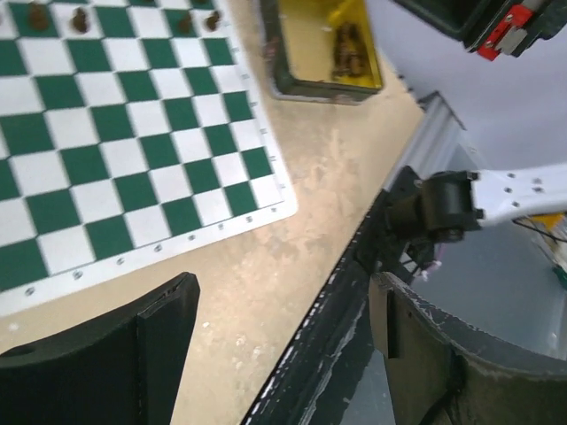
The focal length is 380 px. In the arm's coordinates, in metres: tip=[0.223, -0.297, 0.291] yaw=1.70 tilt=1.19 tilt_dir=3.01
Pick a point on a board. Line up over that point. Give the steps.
Board: at (105, 164)
Spot straight below the gripper: (144, 305)
Offset right in the image: about -0.053 m
Offset up in the image: about 0.136 m
Image right, in the arm's axes = (cos(yaw), sin(yaw)) = (cos(1.70), sin(1.70)) = (-0.129, 0.992)
Image up, in the arm's axes = (-sin(yaw), cos(yaw)) = (-0.992, -0.129)
Move = offset right * image right + offset up * image up = -0.053 * (-0.129, 0.992) + 0.136 * (-0.992, -0.129) = (-0.128, -0.070) m
New position = tip + move = (0.223, -0.297) + (-0.128, -0.070) = (0.095, -0.367) m
Distance to move = sqrt((-0.128)^2 + (-0.070)^2) = 0.146 m
Lined up before the move (within 0.02 m)? 0.146 >= 0.02, so no
